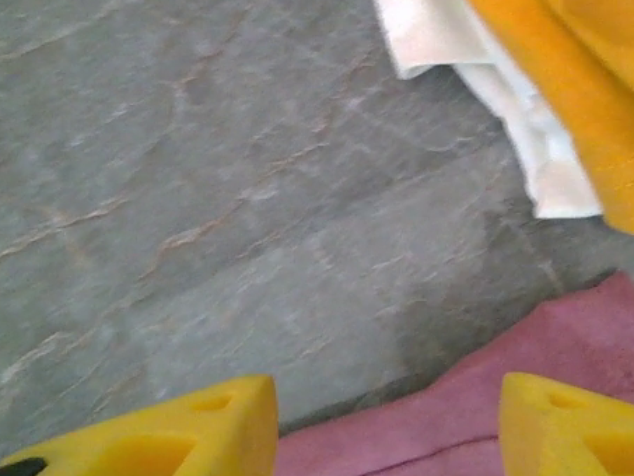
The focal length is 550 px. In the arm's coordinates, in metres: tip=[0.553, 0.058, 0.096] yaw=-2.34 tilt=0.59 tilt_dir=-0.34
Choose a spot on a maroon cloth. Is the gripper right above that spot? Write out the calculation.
Maroon cloth: pixel (412, 464)
Spot straight below the gripper: (454, 328)
Gap right in the picture ≈ -0.013 m
Gap up in the picture ≈ -0.042 m
Picture right, in the arm's axes = (cos(yaw), sin(yaw)) = (cos(-2.34), sin(-2.34)) = (-0.696, -0.718)
Picture up, in the arm's axes = (-sin(yaw), cos(yaw)) = (0.718, -0.696)
Move = gap right × picture right + gap up × picture up = -0.013 × (-0.696, -0.718) + (-0.042) × (0.718, -0.696) = (-0.021, 0.039) m
Target = tip + move = (0.553, 0.058) + (-0.021, 0.039) = (0.532, 0.097) m
Distance to move = √((-0.021)² + 0.039²) = 0.044 m
Lined up (within 0.02 m)? 0.044 ≥ 0.02, so no
